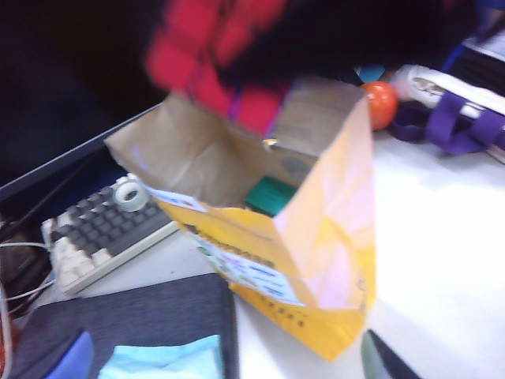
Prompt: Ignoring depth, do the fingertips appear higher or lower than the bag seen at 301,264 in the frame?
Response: lower

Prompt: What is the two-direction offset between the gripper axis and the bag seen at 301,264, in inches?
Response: 1.3 in right, 2.6 in down

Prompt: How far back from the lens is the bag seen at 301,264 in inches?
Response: 8.6 in

